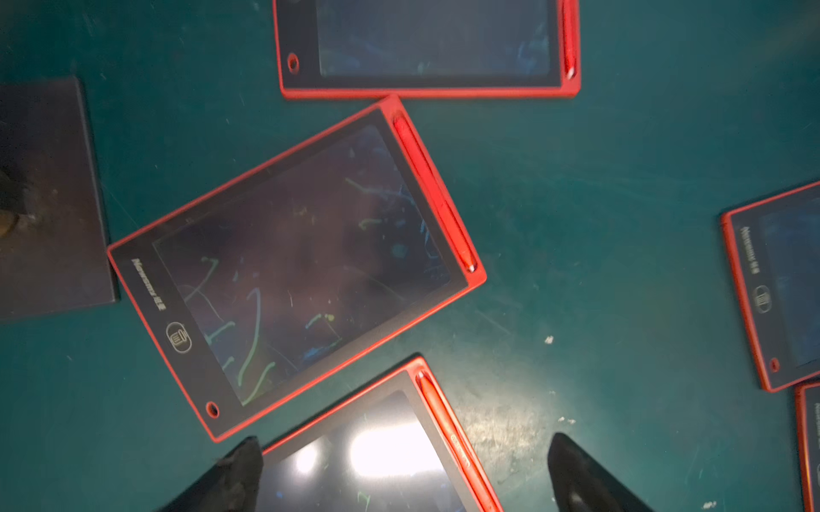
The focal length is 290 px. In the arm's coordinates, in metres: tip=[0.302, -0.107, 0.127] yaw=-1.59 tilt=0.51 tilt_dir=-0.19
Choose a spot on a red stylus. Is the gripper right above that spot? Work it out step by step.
Red stylus: pixel (436, 193)
Spot straight below the gripper: (390, 359)
Gap right in the image ~ 0.034 m
Gap up in the image ~ 0.113 m
Image right, in the arm's axes = (cos(yaw), sin(yaw)) = (cos(-1.59), sin(-1.59)) = (-0.019, -1.000)
Image up, in the arm's axes = (-sin(yaw), cos(yaw)) = (1.000, -0.019)
Move = gap right * image right + gap up * image up = 0.034 * (-0.019, -1.000) + 0.113 * (1.000, -0.019) = (0.112, -0.036) m
New position = tip + move = (0.302, -0.107) + (0.112, -0.036) = (0.414, -0.143) m
Distance to move = sqrt(0.112**2 + (-0.036)**2) = 0.118 m
Lined up (within 0.02 m)? 0.118 >= 0.02, so no
